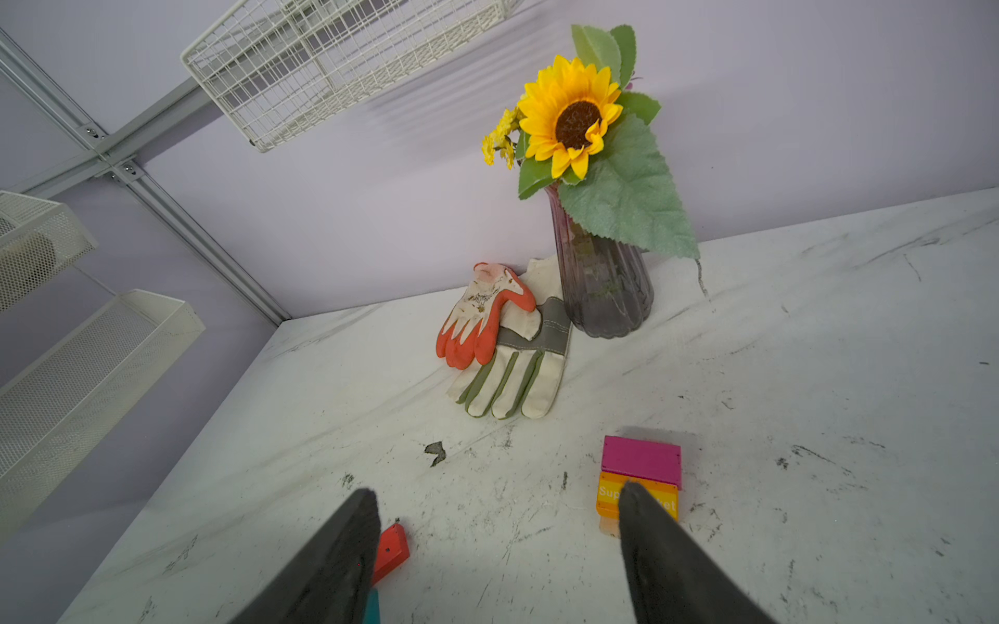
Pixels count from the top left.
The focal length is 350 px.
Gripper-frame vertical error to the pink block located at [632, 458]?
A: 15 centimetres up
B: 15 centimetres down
B: 15 centimetres down
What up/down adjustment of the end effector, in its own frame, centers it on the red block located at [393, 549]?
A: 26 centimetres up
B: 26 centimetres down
B: 26 centimetres down
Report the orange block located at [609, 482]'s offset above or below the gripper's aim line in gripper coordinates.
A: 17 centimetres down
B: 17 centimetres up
A: 17 centimetres down
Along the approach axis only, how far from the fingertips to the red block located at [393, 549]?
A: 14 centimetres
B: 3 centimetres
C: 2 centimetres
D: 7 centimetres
A: 14 centimetres
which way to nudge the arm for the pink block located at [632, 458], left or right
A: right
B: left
A: right
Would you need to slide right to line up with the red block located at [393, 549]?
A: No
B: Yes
A: No
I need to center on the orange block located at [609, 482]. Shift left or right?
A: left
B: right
B: right
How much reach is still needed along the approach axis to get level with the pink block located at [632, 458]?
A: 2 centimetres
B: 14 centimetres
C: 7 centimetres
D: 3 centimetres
B: 14 centimetres
